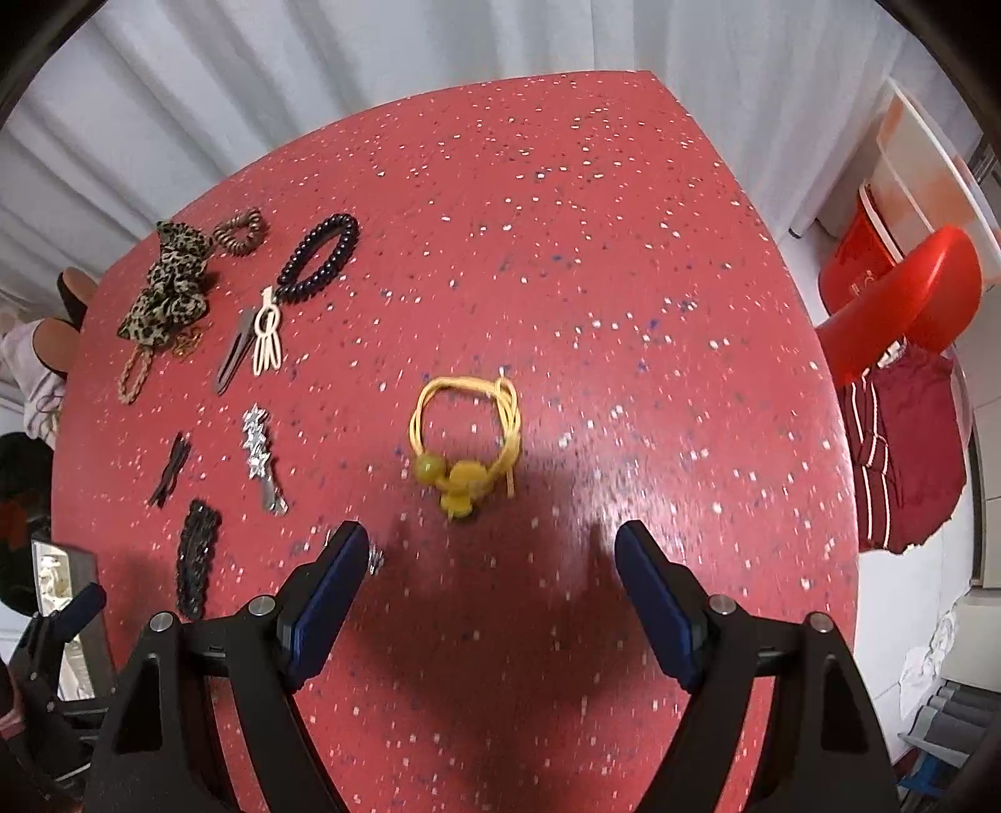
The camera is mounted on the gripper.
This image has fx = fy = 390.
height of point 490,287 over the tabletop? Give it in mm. Its height is 0 mm.
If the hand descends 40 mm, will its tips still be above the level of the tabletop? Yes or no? no
